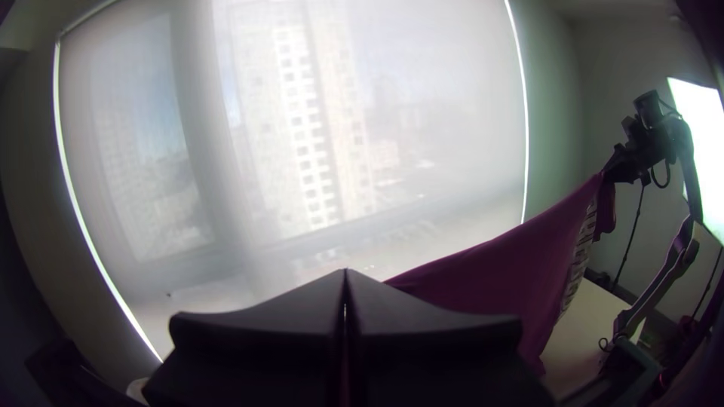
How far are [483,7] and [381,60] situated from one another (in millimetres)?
654

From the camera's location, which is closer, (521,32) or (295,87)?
(295,87)

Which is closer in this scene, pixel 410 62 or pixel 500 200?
pixel 410 62

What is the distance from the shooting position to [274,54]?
638mm

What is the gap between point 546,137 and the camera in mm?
1061

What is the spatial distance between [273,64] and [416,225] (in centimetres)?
73.0

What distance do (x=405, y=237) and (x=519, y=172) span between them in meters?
0.697

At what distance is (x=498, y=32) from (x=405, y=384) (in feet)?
4.383

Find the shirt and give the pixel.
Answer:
[498,280]

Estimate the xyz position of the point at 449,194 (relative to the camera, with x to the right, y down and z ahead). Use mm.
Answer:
(404, -53, 943)

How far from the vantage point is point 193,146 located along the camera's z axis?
2.105 ft

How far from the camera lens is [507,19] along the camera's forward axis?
2.672ft

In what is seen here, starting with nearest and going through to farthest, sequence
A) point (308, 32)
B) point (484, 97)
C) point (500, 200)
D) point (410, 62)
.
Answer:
point (308, 32)
point (410, 62)
point (484, 97)
point (500, 200)

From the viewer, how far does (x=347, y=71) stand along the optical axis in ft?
2.340

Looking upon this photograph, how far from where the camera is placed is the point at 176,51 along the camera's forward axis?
0.543 metres

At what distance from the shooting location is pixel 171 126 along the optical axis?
1.983 feet

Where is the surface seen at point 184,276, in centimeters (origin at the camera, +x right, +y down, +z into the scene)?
(-52.7, 22.3, 72.4)

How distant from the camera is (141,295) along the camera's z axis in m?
0.685
